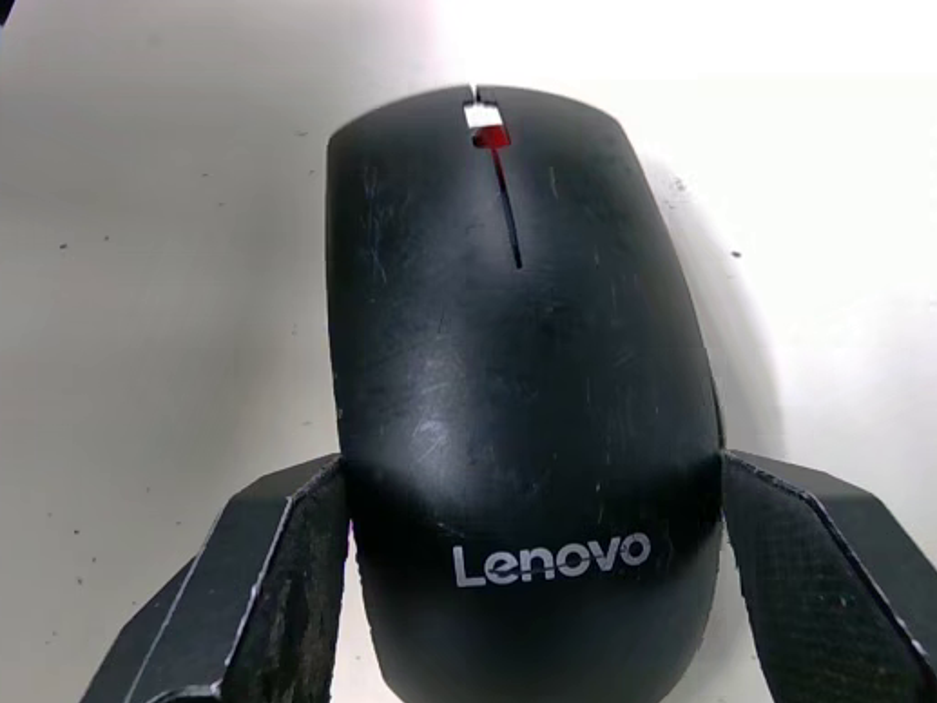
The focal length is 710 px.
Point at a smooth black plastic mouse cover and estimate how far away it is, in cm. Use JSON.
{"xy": [528, 421], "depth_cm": 9.0}
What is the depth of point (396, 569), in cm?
9.0
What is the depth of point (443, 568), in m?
0.087
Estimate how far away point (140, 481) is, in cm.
12.8
